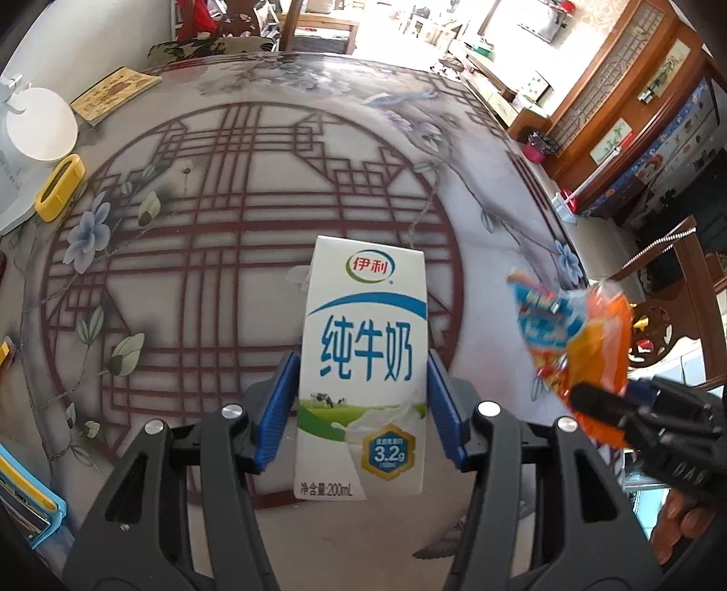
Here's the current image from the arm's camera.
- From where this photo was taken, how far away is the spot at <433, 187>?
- ~29.0 cm
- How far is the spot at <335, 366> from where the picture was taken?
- ~10.2 cm
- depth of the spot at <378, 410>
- ~9.9 cm
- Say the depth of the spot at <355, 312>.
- ~11.1 cm
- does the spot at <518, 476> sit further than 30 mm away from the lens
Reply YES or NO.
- YES
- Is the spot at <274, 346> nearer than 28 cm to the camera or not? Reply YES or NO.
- YES
